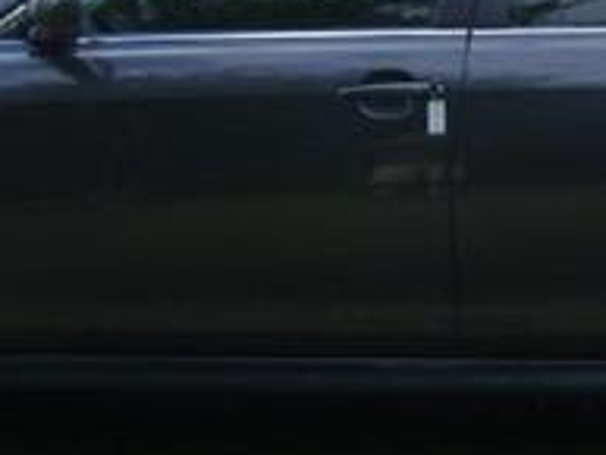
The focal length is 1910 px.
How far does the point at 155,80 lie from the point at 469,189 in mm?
805

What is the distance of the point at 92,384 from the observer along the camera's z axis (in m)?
4.76

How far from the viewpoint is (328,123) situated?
4.58 metres

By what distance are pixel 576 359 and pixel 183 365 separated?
0.96 metres

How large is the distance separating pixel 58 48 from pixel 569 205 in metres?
1.30

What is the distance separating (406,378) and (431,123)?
63 centimetres

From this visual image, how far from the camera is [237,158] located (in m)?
4.61

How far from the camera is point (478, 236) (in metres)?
4.58

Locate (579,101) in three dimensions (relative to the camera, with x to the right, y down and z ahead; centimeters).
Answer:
(66, -30, 455)

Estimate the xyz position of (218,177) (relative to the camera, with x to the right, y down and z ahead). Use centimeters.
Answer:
(-20, -12, 462)

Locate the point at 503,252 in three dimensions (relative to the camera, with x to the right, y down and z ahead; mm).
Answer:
(485, 61, 4590)

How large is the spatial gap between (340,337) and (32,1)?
1.11m

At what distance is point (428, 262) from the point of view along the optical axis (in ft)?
15.1

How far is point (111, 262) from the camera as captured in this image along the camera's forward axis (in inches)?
184

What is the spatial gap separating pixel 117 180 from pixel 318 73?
1.81 feet

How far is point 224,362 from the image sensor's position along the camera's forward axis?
473 centimetres

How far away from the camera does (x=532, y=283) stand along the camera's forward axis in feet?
15.1

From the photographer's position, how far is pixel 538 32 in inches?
182
